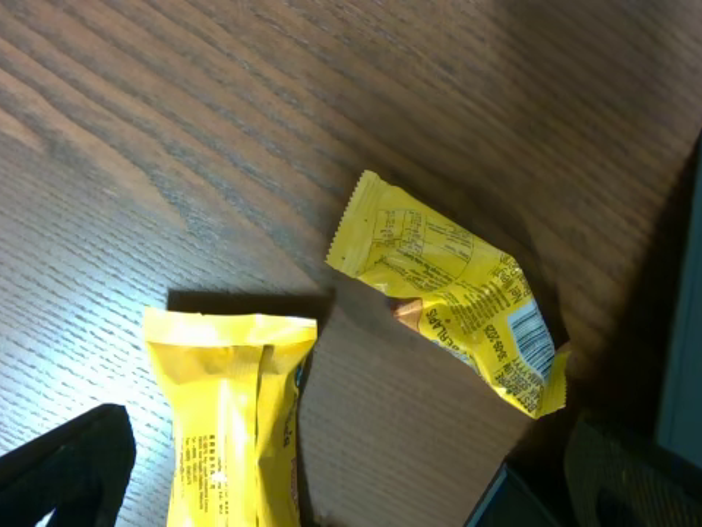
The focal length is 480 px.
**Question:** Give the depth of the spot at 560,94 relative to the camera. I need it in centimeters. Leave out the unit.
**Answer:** 19.6

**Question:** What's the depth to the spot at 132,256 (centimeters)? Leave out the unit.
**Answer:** 18.8

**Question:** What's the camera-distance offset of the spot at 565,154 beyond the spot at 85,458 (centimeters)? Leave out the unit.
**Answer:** 12.0

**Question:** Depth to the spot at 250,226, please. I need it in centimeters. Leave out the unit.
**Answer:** 19.0

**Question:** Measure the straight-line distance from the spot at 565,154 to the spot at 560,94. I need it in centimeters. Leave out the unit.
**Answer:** 2.5

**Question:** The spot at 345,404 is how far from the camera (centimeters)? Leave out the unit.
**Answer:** 20.2

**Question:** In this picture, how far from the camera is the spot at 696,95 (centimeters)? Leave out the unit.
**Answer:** 20.1

